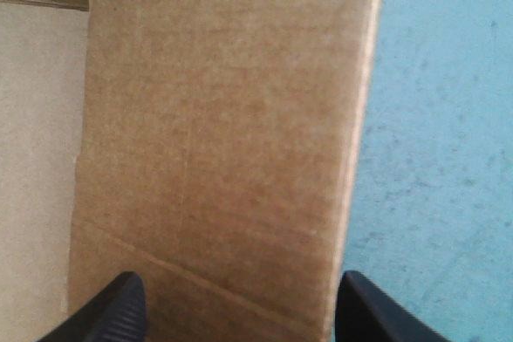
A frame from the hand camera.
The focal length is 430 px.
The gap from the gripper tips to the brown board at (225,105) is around 2.2in.
